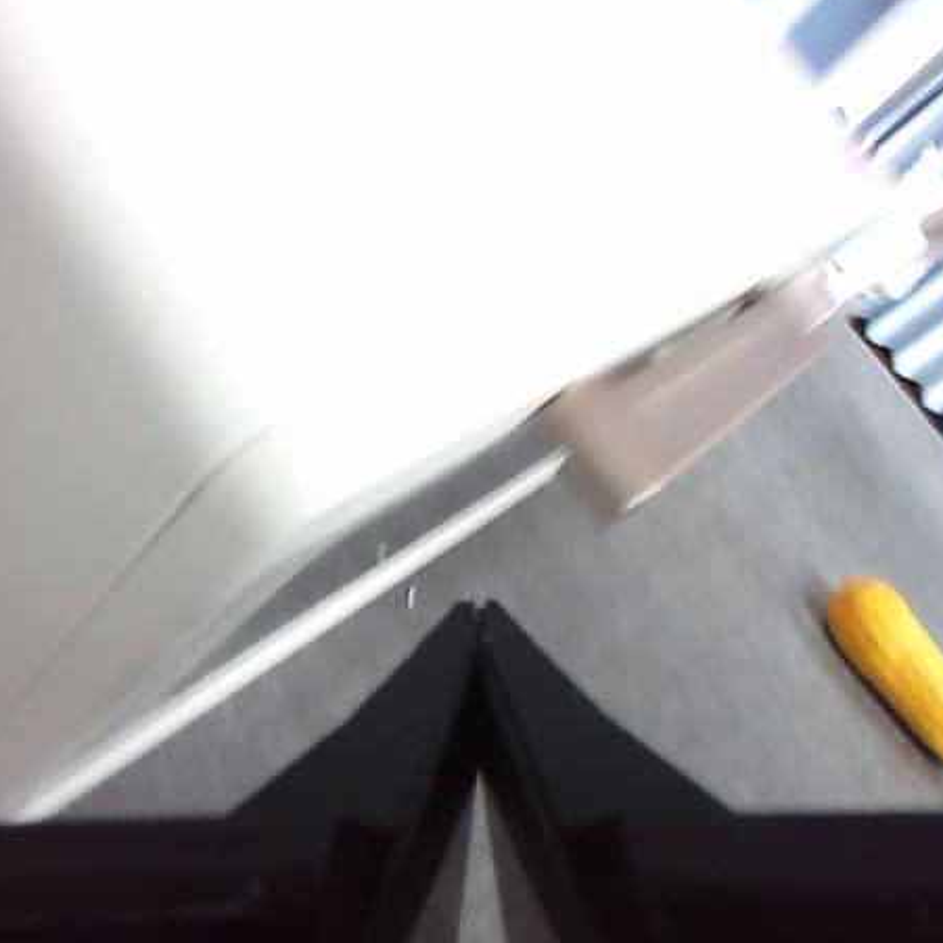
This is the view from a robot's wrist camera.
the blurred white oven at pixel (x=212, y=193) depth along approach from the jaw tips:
24 mm
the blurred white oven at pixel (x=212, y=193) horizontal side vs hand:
left
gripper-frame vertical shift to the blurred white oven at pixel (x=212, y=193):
up 58 mm
